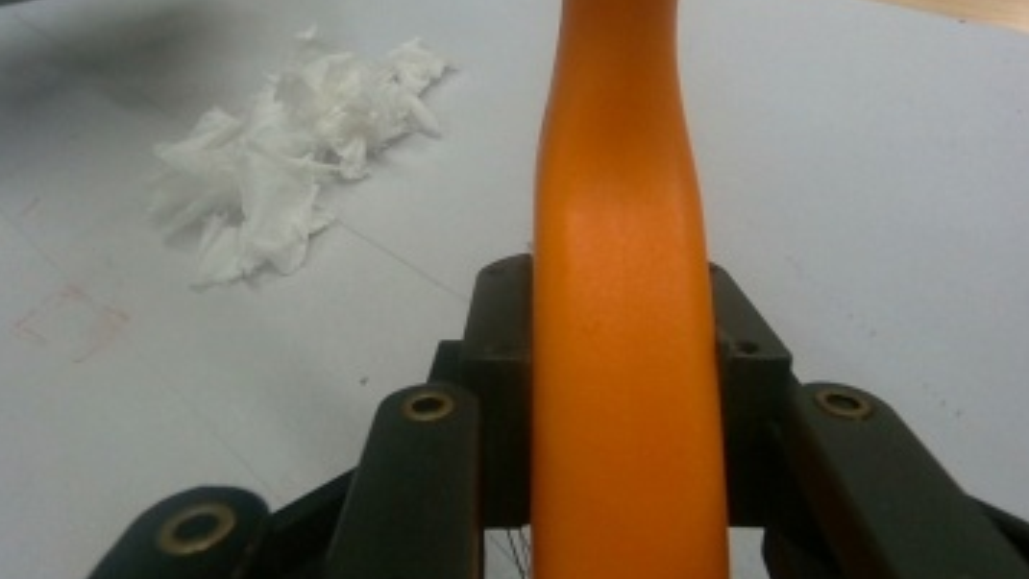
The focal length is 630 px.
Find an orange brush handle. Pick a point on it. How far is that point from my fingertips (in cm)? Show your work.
Where the fingertips would meet: pixel (590, 306), depth ~ 11.2 cm
Orange brush handle: pixel (629, 453), depth ~ 7.2 cm
Ahead = object depth - fingertip depth = 7.2 - 11.2 = -4.0 cm
Right of the fingertips ~ 0.1 cm
Down from the fingertips ~ 1.4 cm
Total distance = sqrt(ahead**2 + right**2 + down**2) = sqrt((-4.0)**2 + 0.1**2 + 1.4**2) = 4.2 cm
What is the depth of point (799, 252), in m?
0.24
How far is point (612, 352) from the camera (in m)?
0.08
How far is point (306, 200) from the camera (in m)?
0.27
